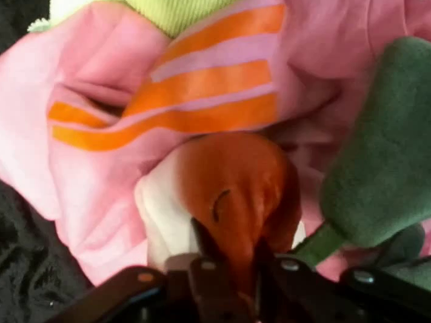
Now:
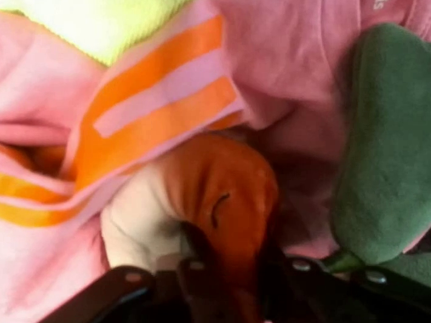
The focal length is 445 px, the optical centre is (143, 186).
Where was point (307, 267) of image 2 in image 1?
on the gripper
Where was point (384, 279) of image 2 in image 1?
on the gripper
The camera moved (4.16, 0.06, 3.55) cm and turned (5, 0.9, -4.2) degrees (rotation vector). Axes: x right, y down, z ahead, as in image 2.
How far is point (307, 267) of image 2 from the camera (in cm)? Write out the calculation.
Same point in image 1: it moves with the camera, so can't triangulate
Depth by eye: about 12.8 cm
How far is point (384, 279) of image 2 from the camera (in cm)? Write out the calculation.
Same point in image 1: it moves with the camera, so can't triangulate
Depth by eye: about 11.9 cm
